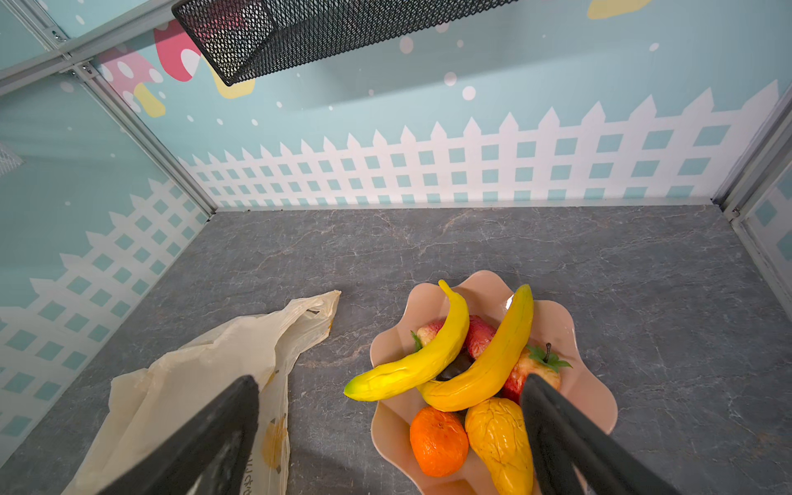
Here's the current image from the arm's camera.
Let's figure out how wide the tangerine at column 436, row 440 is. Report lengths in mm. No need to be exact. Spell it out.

fifty-seven millimetres

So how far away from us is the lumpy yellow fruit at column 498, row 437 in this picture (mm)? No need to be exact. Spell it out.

two hundred sixty-five millimetres

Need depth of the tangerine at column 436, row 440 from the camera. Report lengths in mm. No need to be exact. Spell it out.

two hundred seventy-nine millimetres

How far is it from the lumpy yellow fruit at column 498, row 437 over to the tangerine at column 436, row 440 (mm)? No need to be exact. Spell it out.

sixty millimetres

